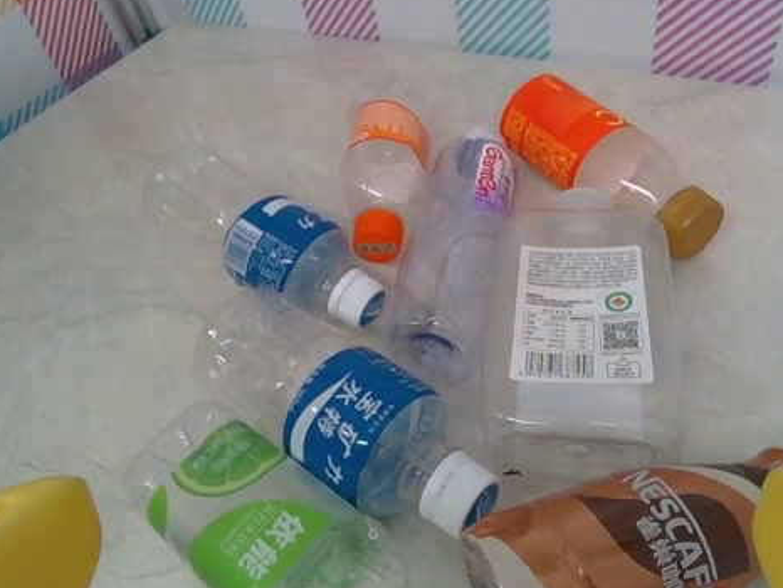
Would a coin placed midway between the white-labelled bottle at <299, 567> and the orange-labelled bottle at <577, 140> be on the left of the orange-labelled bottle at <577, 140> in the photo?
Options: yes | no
yes
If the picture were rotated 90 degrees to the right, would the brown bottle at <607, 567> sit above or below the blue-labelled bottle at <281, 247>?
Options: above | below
below
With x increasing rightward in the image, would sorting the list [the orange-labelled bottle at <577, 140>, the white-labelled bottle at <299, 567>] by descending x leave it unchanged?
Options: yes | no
yes
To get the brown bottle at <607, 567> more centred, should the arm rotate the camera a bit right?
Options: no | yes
yes
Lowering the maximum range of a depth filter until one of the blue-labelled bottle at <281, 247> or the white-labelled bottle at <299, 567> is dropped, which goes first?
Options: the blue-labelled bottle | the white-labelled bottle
the blue-labelled bottle
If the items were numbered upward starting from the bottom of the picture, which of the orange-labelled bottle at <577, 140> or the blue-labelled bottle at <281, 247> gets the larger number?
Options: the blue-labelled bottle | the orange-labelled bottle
the orange-labelled bottle
